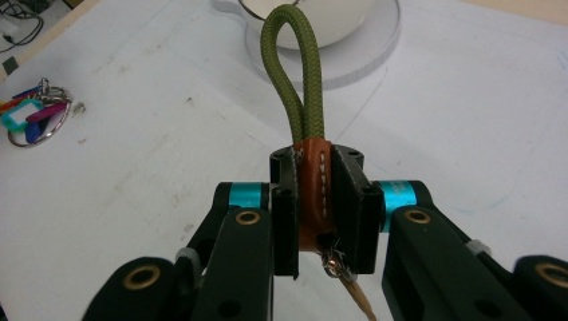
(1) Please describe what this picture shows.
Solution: A black gripper with blue accents holds a green cord loop with a brown leather section above a marked white surface, with a bunch of colourful tagged keys on a ring to the left and a white rounded object at the top.
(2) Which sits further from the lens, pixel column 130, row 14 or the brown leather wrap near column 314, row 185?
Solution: pixel column 130, row 14
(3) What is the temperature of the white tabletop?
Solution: The photo cannot show that.
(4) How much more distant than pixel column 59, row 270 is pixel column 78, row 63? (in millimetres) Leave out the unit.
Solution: 142
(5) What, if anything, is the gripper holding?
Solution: The gripper is holding a looped green cord strap by its brown leather section.
